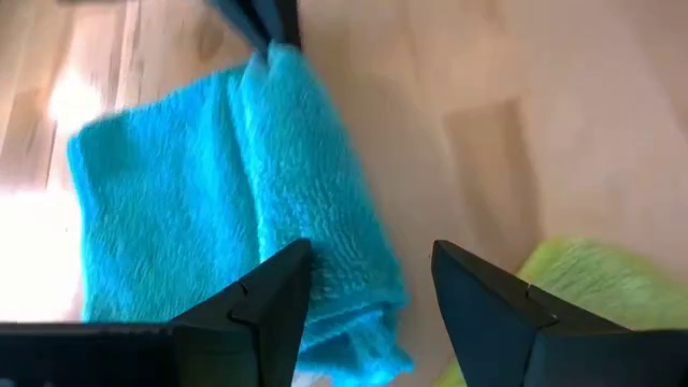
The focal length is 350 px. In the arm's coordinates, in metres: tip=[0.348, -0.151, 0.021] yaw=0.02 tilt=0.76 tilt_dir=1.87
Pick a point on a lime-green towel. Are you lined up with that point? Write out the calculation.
Lime-green towel: at (586, 270)
Where the gripper would land if lowered vertically: (383, 262)
Error right in the picture ≈ 0.070 m
Error up in the picture ≈ -0.002 m
Picture right, in the arm's axes = (cos(yaw), sin(yaw)) = (cos(0.02), sin(0.02)) = (1.000, 0.020)
Picture up, in the arm's axes = (-sin(yaw), cos(yaw)) = (-0.020, 1.000)
Move = error right · picture right + error up · picture up = 0.070 · (1.000, 0.020) + (-0.002) · (-0.020, 1.000) = (0.070, -0.001) m
Goal = tip + move = (0.348, -0.151) + (0.070, -0.001) = (0.418, -0.152) m
Distance to move = √(0.070² + (-0.001)²) = 0.070 m
Lined up (within 0.02 m)? 0.070 ≥ 0.02, so no
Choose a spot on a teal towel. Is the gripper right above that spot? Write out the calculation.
Teal towel: at (216, 172)
Where the gripper would land if lowered vertically: (383, 262)
Error right in the picture ≈ -0.074 m
Error up in the picture ≈ 0.044 m
Picture right, in the arm's axes = (cos(yaw), sin(yaw)) = (cos(0.02), sin(0.02)) = (1.000, 0.020)
Picture up, in the arm's axes = (-sin(yaw), cos(yaw)) = (-0.020, 1.000)
Move = error right · picture right + error up · picture up = -0.074 · (1.000, 0.020) + 0.044 · (-0.020, 1.000) = (-0.075, 0.043) m
Goal = tip + move = (0.348, -0.151) + (-0.075, 0.043) = (0.273, -0.108) m
Distance to move = √((-0.075)² + 0.043²) = 0.086 m
Lined up (within 0.02 m)? 0.086 ≥ 0.02, so no
